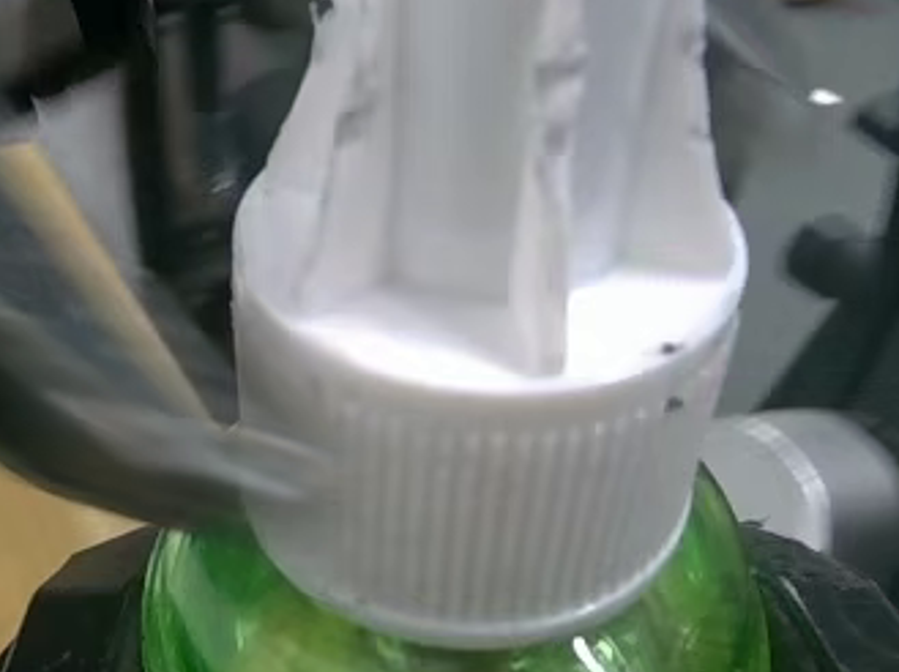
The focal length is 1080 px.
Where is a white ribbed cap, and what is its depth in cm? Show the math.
Pixel: (493, 255)
Endpoints: (239, 226), (736, 226)
Apparent size = 736 - 239 = 497 px
Real size ~ 2.7 cm
Distance = focal length * real size / apparent size = 1080 * 2.7 / 497 = 5.9 cm
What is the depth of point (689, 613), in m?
0.066
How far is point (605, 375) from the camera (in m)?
0.052
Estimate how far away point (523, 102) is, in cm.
5.2
